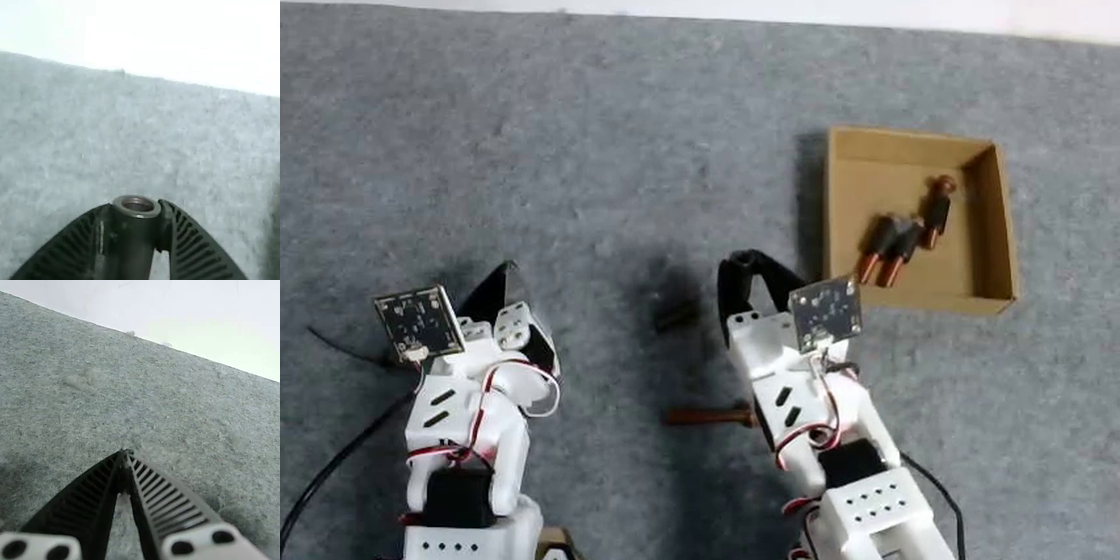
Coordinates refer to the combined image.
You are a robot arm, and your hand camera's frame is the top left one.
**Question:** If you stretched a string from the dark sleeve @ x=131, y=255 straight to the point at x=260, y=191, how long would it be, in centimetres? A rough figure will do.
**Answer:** 19 centimetres

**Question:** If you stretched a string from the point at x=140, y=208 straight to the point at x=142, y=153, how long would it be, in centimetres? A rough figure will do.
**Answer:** 19 centimetres

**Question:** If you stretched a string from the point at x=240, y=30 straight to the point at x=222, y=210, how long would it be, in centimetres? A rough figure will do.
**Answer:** 24 centimetres

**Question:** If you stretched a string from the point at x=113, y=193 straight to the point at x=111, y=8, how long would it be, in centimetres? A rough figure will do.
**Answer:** 27 centimetres

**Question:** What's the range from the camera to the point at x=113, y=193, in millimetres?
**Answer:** 269 millimetres

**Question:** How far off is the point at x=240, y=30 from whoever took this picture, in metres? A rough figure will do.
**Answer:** 0.38 metres

